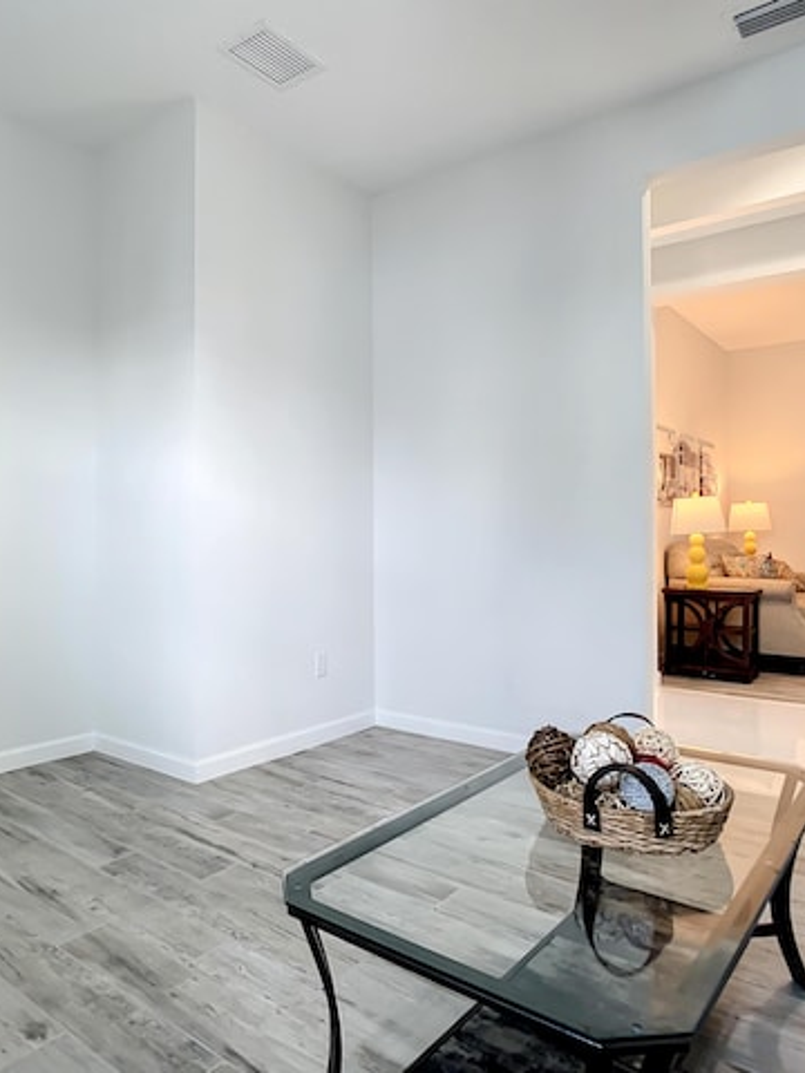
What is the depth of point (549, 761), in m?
1.52
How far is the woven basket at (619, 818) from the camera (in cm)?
133.4
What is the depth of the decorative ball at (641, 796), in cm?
134.3
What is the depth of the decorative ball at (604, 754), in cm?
143.1
